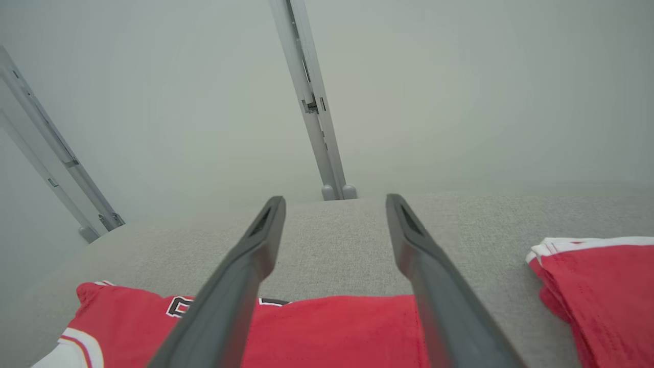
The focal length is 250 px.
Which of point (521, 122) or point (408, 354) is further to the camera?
point (521, 122)

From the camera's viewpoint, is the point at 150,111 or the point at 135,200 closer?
the point at 150,111

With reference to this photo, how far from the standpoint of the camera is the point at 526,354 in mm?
183

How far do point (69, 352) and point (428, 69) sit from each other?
753mm

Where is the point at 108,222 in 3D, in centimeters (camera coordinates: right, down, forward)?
(-99.6, 18.1, 110.6)

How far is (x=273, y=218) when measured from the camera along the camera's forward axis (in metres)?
0.095

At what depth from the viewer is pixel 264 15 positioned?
1.962ft

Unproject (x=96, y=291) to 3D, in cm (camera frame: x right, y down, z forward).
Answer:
(-29.6, 14.0, 30.8)

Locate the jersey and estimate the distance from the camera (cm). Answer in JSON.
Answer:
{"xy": [332, 327], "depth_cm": 21.8}

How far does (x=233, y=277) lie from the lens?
0.231 ft

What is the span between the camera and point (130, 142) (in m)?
0.884

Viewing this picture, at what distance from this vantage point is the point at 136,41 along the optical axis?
69.6 centimetres

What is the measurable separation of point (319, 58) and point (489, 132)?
45.0 cm

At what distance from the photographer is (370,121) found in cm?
65.5

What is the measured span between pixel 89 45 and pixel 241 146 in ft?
1.833

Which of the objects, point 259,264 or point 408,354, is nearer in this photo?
point 259,264

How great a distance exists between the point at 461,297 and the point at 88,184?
1.420 meters

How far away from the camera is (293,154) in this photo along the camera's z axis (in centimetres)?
77.0
